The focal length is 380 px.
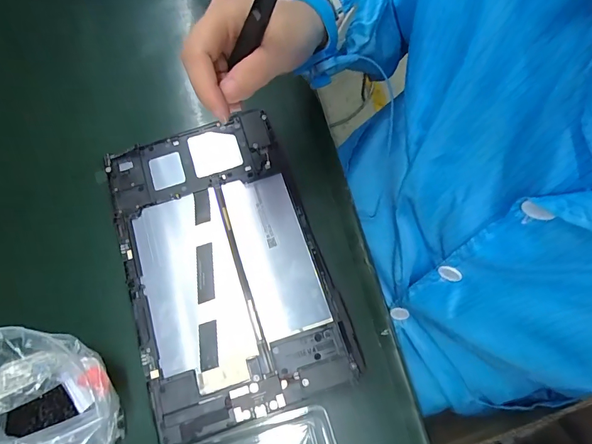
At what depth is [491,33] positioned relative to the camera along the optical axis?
0.23m

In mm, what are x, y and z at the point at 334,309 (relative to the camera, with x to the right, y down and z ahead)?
(29, 67, 294)

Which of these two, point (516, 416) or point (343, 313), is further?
point (516, 416)

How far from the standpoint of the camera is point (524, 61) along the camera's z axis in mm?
222

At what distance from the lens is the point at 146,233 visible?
31.5 centimetres

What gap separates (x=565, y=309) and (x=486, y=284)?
62mm

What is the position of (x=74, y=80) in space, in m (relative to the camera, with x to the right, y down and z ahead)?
(-0.334, -0.212, 0.575)

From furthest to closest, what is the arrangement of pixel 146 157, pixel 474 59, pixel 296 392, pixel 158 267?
pixel 146 157
pixel 158 267
pixel 296 392
pixel 474 59

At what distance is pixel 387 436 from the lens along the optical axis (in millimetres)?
283

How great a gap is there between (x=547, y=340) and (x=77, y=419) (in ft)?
1.07

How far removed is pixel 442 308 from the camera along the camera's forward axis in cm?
34.9

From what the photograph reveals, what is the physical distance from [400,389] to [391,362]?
20 millimetres

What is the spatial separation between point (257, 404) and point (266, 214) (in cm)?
14.4

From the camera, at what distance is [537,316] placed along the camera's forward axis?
262 millimetres

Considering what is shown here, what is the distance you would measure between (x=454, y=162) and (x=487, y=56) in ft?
0.24

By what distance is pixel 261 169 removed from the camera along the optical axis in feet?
1.08

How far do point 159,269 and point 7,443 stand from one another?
0.14m

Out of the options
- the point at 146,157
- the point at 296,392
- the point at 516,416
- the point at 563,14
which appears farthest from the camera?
the point at 516,416

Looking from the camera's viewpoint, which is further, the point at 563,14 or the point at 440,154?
the point at 440,154

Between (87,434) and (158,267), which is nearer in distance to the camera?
(87,434)

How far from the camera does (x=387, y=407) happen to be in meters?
0.29

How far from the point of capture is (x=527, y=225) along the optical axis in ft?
0.84

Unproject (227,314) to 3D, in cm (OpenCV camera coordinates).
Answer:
(-5.2, 7.1, 29.2)
